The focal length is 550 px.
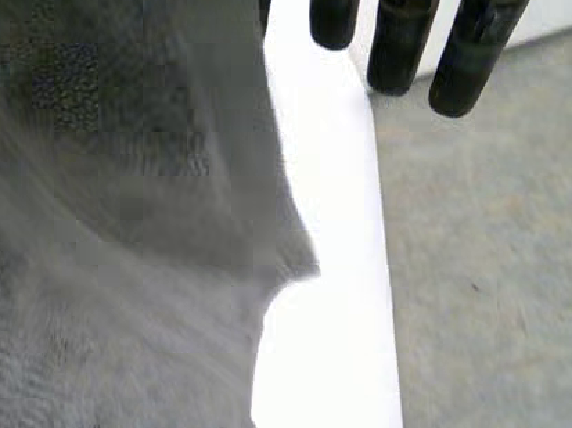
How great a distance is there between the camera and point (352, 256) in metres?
0.62

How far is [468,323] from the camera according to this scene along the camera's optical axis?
2.171ft

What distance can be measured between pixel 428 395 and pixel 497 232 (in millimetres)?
221

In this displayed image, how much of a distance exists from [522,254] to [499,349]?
122mm

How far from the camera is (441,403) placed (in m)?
0.63

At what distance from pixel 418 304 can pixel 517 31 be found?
1.362ft

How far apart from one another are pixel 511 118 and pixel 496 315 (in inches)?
11.31

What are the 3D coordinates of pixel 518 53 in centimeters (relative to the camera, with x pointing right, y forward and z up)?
(33.4, 83.7, 23.2)

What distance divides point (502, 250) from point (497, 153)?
0.477 ft

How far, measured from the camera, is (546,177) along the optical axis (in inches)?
28.29

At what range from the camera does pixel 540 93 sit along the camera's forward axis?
0.79 meters

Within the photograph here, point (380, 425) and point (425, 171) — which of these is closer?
point (380, 425)

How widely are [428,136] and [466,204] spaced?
0.13m

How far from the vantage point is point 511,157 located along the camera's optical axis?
2.473 feet

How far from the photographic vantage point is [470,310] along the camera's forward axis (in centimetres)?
66.9

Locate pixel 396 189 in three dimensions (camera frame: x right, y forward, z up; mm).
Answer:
(155, 800, 35)

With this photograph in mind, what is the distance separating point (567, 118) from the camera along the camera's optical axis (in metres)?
0.75

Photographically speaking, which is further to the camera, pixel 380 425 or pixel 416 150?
pixel 416 150

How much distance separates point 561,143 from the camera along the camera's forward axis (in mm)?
736

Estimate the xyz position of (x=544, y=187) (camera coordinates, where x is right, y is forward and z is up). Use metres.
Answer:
(0.318, 0.713, 0.032)
